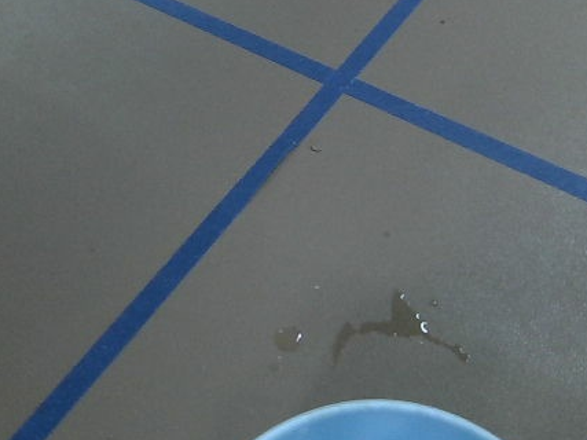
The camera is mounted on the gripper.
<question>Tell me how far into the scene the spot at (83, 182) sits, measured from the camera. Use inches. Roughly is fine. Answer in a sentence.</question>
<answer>The distance between the lens and the spot at (83, 182) is 10 inches.</answer>
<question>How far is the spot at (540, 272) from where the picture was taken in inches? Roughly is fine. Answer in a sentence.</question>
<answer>The spot at (540, 272) is at a depth of 9 inches.</answer>
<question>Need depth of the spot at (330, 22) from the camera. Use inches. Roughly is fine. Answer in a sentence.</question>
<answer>The camera is separated from the spot at (330, 22) by 12 inches.</answer>
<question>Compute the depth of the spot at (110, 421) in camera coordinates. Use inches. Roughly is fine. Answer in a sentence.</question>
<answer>The distance from the camera to the spot at (110, 421) is 8 inches.</answer>
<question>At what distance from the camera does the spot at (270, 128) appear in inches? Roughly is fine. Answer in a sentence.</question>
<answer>The range from the camera to the spot at (270, 128) is 11 inches.</answer>
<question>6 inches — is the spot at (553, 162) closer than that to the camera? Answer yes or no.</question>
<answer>No</answer>
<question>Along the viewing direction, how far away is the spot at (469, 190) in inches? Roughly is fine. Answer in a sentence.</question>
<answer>By my estimate, the spot at (469, 190) is 10 inches from the camera.</answer>
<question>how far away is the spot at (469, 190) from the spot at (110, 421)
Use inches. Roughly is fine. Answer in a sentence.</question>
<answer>Going straight from the spot at (110, 421) to the spot at (469, 190) covers 6 inches.</answer>
